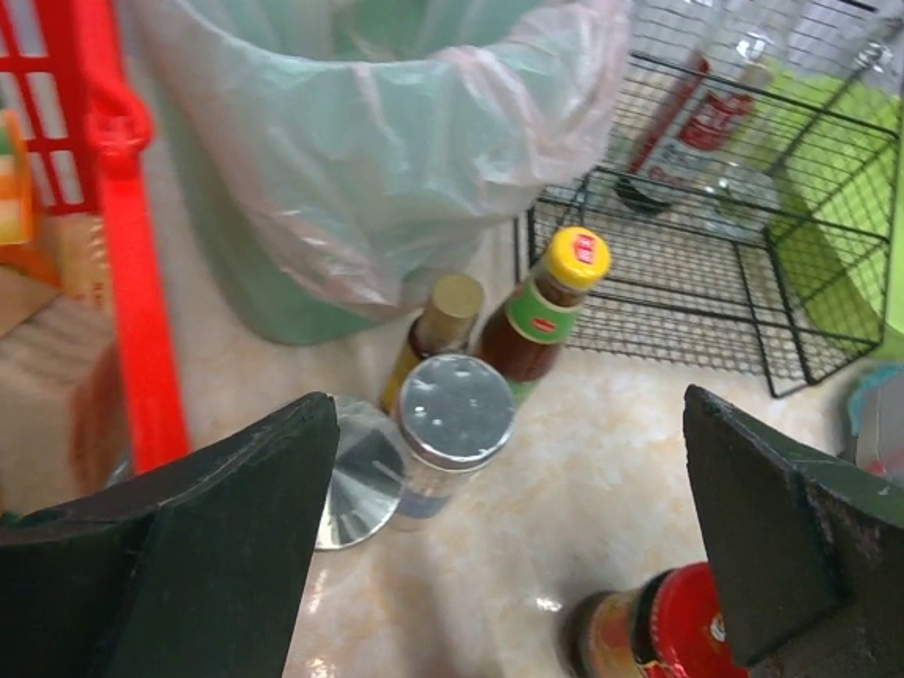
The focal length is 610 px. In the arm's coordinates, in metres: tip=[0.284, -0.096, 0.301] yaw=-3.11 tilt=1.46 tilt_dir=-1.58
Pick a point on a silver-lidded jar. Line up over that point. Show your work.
Silver-lidded jar: pixel (455, 411)
Where the gripper would land: (378, 602)
Gap right in the picture ≈ 0.012 m
Gap up in the picture ≈ 0.063 m
Picture right, in the arm's axes = (cos(yaw), sin(yaw)) = (cos(-3.11), sin(-3.11)) = (-1.000, -0.032)
Picture up, in the arm's axes = (-sin(yaw), cos(yaw)) = (0.032, -1.000)
Move = gap right × picture right + gap up × picture up = 0.012 × (-1.000, -0.032) + 0.063 × (0.032, -1.000) = (-0.010, -0.063) m
New position = tip + move = (0.284, -0.096) + (-0.010, -0.063) = (0.274, -0.159) m
Length of the move = √((-0.010)² + (-0.063)²) = 0.064 m
Already lined up (within 0.02 m)? 0.064 ≥ 0.02, so no
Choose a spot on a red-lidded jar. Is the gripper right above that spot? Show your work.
Red-lidded jar: pixel (649, 642)
Where the gripper would land: (378, 602)
Gap right in the picture ≈ 0.119 m
Gap up in the picture ≈ -0.031 m
Picture right, in the arm's axes = (cos(yaw), sin(yaw)) = (cos(-3.11), sin(-3.11)) = (-1.000, -0.032)
Picture up, in the arm's axes = (-sin(yaw), cos(yaw)) = (0.032, -1.000)
Move = gap right × picture right + gap up × picture up = 0.119 × (-1.000, -0.032) + (-0.031) × (0.032, -1.000) = (-0.120, 0.027) m
New position = tip + move = (0.284, -0.096) + (-0.120, 0.027) = (0.164, -0.069) m
Length of the move = √((-0.120)² + 0.027²) = 0.123 m
Lined up (within 0.02 m)? 0.123 ≥ 0.02, so no
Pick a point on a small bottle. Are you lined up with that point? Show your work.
Small bottle: pixel (524, 334)
Where the gripper would land: (378, 602)
Gap right in the picture ≈ 0.054 m
Gap up in the picture ≈ 0.125 m
Picture right, in the arm's axes = (cos(yaw), sin(yaw)) = (cos(-3.11), sin(-3.11)) = (-1.000, -0.032)
Picture up, in the arm's axes = (-sin(yaw), cos(yaw)) = (0.032, -1.000)
Move = gap right × picture right + gap up × picture up = 0.054 × (-1.000, -0.032) + 0.125 × (0.032, -1.000) = (-0.050, -0.127) m
New position = tip + move = (0.284, -0.096) + (-0.050, -0.127) = (0.234, -0.223) m
Length of the move = √((-0.050)² + (-0.127)²) = 0.136 m
Lined up (within 0.02 m)? 0.136 ≥ 0.02, so no
